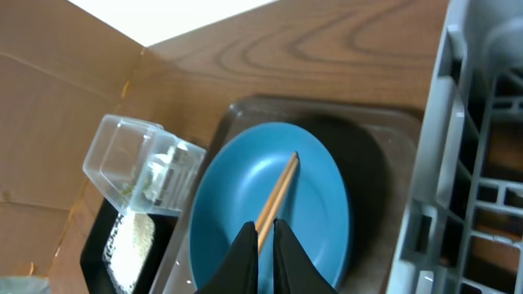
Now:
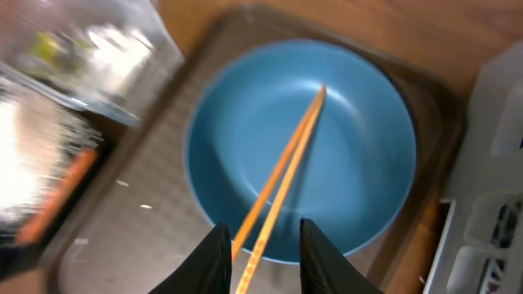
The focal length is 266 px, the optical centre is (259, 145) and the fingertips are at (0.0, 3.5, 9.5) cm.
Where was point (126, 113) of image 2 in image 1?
[169, 210]
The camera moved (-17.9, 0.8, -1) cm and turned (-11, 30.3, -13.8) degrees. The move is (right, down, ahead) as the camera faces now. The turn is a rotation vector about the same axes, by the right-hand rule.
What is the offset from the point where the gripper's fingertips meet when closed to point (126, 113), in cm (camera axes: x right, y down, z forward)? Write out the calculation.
Same point in image 1: (169, 210)
Lens distortion: small
Without the rotation = (169, 210) rotated by (11, -30.3, 13.8) degrees = (-54, 119)
Disparity in x = -54 - 126 = -180 px
Pixels from centre = -54 - 259 = -313 px
Depth = (focal length × move right - pixels from centre × move ahead) / disparity = (266 × (-17.9) - (-313) × (-1)) / (-180) = (-4761.4 - 313) / (-180) = -5074.4 / (-180) = 28.2 cm
Right of the camera = (x - centre x) × depth / focal length = (126 - 259) × 28.2 / 266 = -14.1 cm
Down from the camera = (y - centre y) × depth / focal length = (113 - 145) × 28.2 / 266 = -3.4 cm
From the fingertips = (right, down, depth) - fingertips = (-14.1, -3.4, 28.2) - (0.0, 3.5, 9.5) = (-14.1, -6.9, 18.7) cm
Would closing now pinch that exact spot? no
